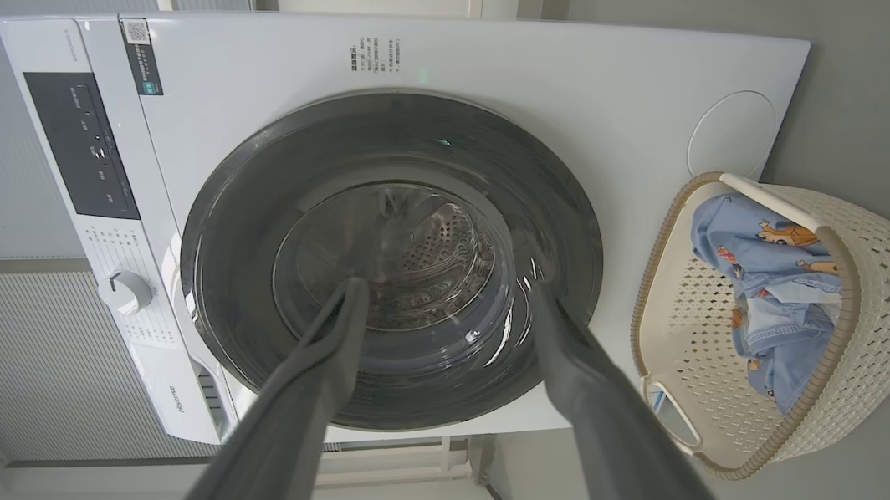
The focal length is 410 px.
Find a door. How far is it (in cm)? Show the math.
Pixel: (237, 257)
Edges: (186, 261), (602, 261)
Size in pixels = 602 - 186 = 416 px
True size ≈ 44.2 cm
Depth = focal length * true size / size in pixels = 410 * 44.2 / 416 = 43.6 cm
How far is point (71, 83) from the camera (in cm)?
37.1
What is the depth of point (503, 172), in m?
0.408
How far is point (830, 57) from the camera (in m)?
0.416
